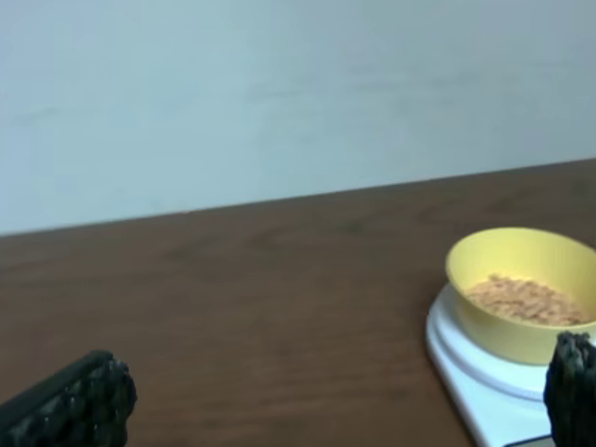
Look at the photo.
> Shift needed to aim at the white scale at (x=497, y=386), excluding any forward motion, in millimetres? Leave out the unit. Positive means right and up.
(+106, -177)
> how far away is the white scale at (x=497, y=386) from the camera in this shot
[millimetres] Leave out the unit.
318
> If the end effector travels 100mm straight along where it's pointed, does it stop short of the smooth pale-yellow round bowl at (x=538, y=255)?
Yes.
> Based on this wrist cam shot, is the smooth pale-yellow round bowl at (x=538, y=255) left of where the TCP is now?
No.
